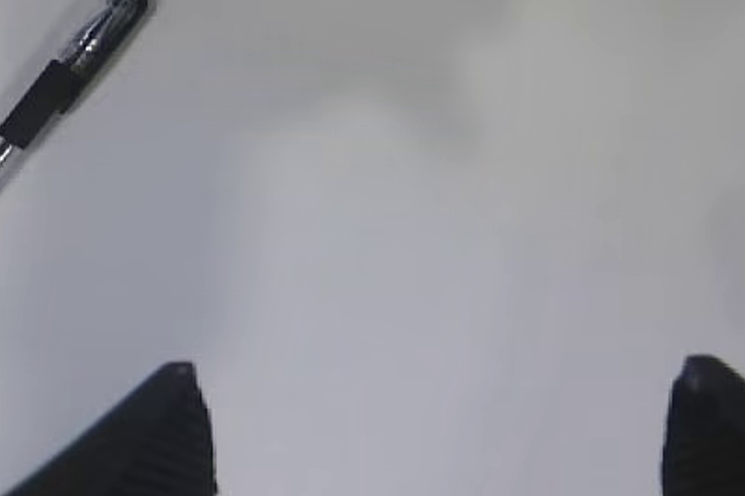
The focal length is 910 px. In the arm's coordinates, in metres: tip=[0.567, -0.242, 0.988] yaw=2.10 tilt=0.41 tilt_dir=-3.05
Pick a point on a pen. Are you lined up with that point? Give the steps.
Pen: at (64, 79)
Going straight down, the gripper lands at: (321, 236)
Gap right in the image: about -0.081 m
Gap up in the image: about 0.052 m
Image right, in the arm's axes = (cos(yaw), sin(yaw)) = (cos(2.10), sin(2.10)) = (-0.505, 0.863)
Image up, in the arm's axes = (-sin(yaw), cos(yaw)) = (-0.863, -0.505)
Move = gap right * image right + gap up * image up = -0.081 * (-0.505, 0.863) + 0.052 * (-0.863, -0.505) = (-0.004, -0.096) m
New position = tip + move = (0.567, -0.242) + (-0.004, -0.096) = (0.563, -0.338) m
Distance to move = sqrt((-0.004)^2 + (-0.096)^2) = 0.096 m
Lined up (within 0.02 m)? 0.096 >= 0.02, so no
